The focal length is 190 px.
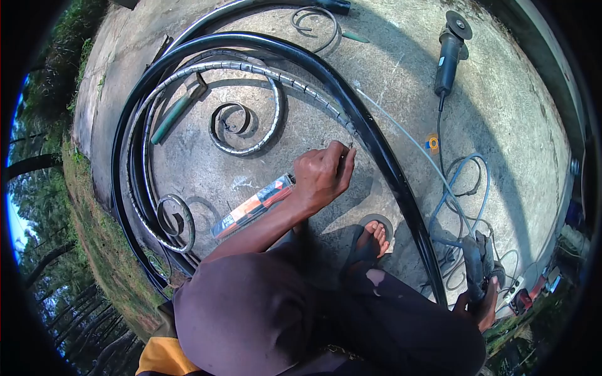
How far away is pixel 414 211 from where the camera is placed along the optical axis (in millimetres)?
377

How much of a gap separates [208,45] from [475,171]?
84.6cm

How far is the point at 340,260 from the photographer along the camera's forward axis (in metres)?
0.535

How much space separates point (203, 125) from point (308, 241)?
443 mm

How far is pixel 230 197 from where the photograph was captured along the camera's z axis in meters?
0.518

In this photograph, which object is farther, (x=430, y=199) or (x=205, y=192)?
(x=205, y=192)

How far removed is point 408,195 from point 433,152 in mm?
184

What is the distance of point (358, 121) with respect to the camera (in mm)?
348

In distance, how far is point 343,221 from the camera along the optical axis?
502 mm

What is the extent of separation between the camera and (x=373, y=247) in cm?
47.0

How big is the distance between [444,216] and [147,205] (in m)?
1.002

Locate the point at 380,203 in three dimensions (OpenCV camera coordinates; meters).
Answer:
(0.204, 0.050, 0.482)

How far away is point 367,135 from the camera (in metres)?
0.355

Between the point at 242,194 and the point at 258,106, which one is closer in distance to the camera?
the point at 258,106

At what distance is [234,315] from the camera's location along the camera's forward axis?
9.6 cm

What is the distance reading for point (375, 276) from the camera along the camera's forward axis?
36.2 cm

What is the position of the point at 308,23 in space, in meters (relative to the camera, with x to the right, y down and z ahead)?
(0.014, -0.436, 0.385)

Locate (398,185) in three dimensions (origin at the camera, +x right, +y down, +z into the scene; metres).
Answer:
(0.194, 0.001, 0.362)

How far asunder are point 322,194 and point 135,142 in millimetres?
662

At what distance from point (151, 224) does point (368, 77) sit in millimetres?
845

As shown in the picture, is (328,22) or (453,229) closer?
(328,22)
